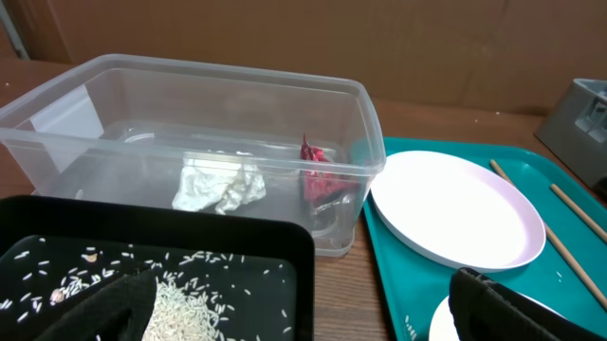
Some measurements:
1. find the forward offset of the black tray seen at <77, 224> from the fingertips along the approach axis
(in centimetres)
approximately 14.8 cm
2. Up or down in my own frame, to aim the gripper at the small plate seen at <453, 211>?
down
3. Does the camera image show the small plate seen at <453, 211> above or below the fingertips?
above
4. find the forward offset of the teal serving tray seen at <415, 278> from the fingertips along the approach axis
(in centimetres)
approximately 14.0 cm
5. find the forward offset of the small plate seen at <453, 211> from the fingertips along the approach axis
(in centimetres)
approximately 22.7 cm
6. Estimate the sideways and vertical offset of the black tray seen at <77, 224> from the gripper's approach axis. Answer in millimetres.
left by 199 mm, down by 87 mm
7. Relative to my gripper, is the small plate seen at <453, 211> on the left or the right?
right
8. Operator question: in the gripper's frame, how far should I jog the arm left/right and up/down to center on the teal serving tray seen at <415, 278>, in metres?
right by 0.103 m, down by 0.141 m
